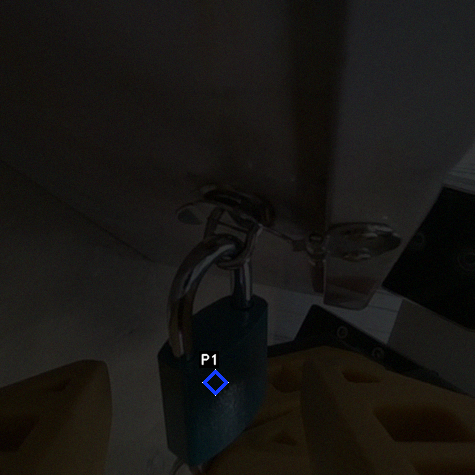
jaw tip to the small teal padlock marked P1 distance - 0.6cm
